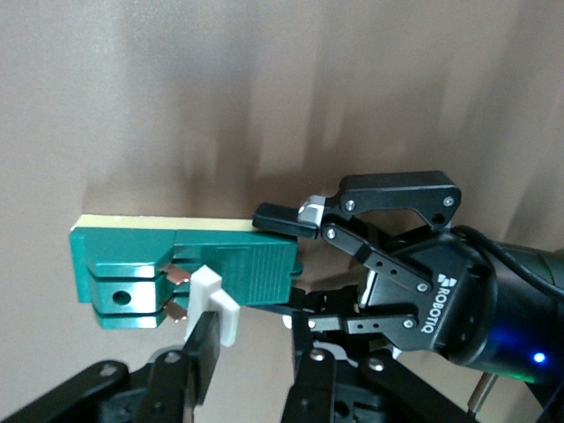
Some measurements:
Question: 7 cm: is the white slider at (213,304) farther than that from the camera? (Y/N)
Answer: Y

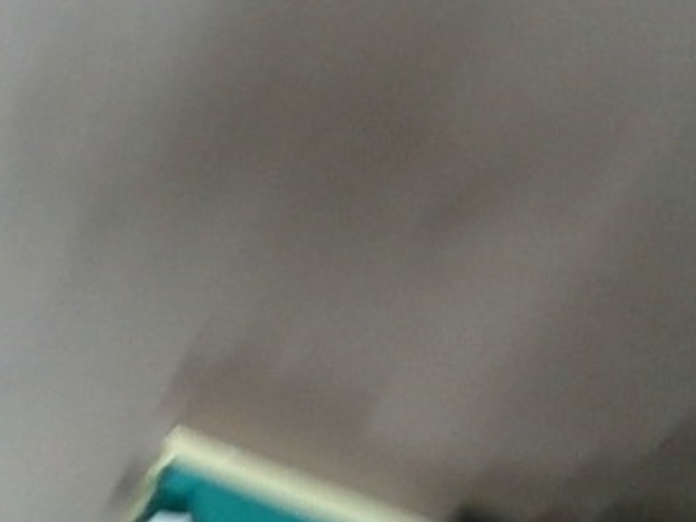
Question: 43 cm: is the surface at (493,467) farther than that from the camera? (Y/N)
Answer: N

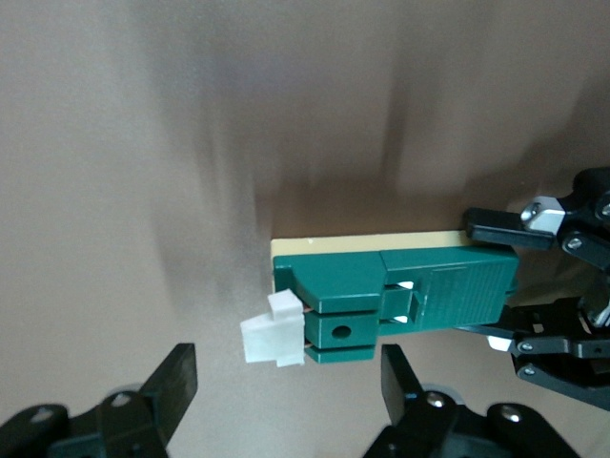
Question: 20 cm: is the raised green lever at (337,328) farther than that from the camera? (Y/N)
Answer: N

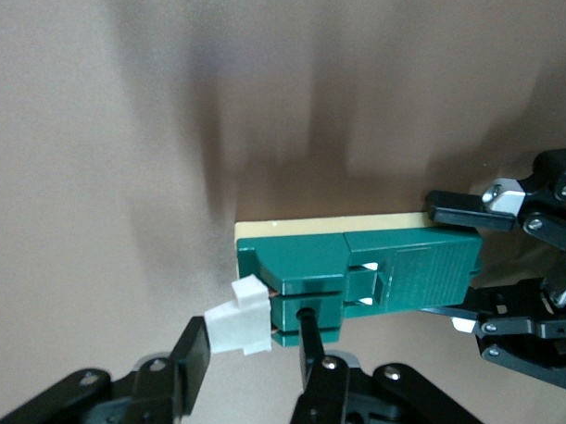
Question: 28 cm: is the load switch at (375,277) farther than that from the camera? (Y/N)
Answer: N

